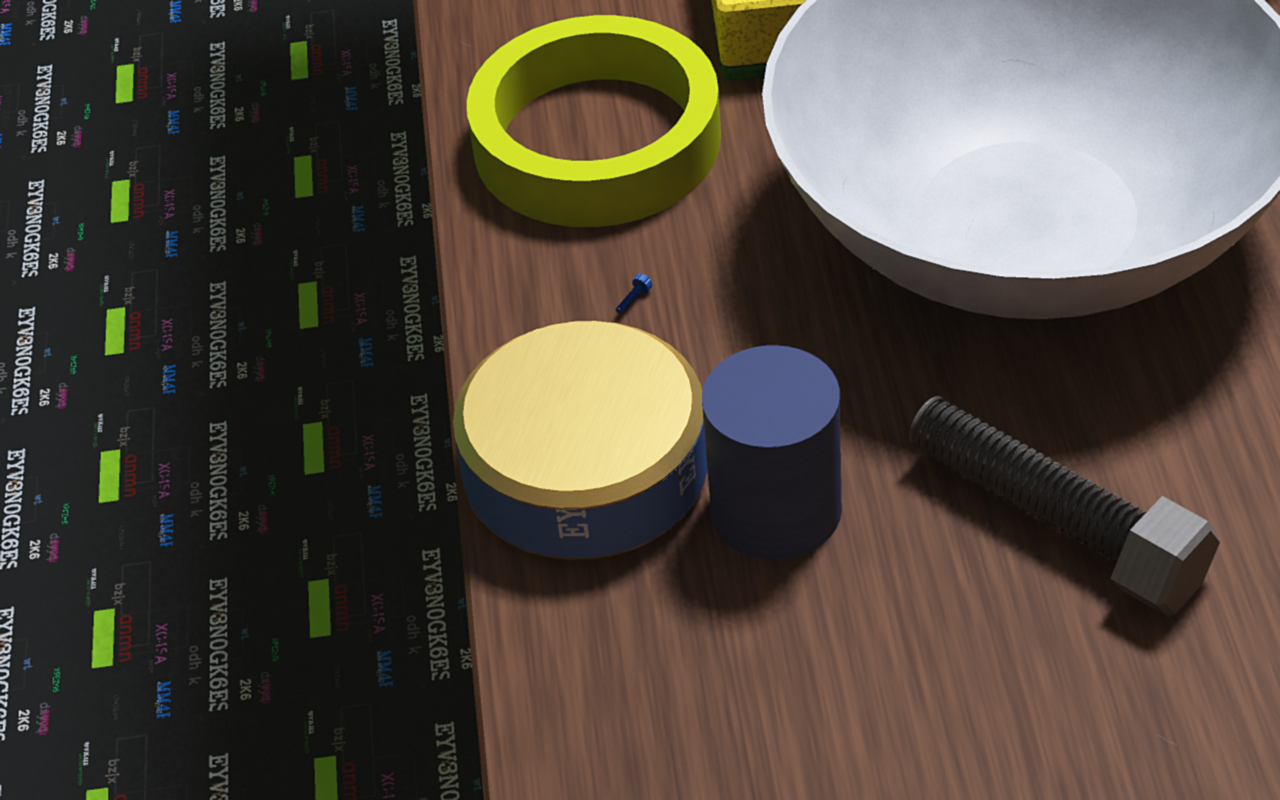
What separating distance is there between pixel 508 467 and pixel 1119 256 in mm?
247

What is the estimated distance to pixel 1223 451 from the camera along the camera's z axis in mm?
837

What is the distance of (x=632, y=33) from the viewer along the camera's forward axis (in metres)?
0.97

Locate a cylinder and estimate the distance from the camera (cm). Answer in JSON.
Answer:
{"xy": [773, 451], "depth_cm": 78.0}

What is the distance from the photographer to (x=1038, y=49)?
37.41 inches

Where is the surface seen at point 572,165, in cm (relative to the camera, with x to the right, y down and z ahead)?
(-2.5, -8.8, 92.4)

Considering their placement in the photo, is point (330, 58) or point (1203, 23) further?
point (330, 58)

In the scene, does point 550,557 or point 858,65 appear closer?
point 550,557

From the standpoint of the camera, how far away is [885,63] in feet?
3.09

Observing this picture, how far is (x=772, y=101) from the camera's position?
879 millimetres

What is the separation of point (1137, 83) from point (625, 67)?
0.20 m

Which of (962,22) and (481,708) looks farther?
(962,22)

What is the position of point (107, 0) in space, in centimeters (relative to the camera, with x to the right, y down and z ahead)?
(-48.3, -36.2, 223.1)

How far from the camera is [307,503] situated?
180.4 centimetres

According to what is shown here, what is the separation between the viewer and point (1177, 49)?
92.7cm

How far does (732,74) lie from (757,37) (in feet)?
0.07

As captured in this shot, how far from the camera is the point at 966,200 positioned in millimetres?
925

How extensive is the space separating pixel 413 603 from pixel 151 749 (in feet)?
0.68
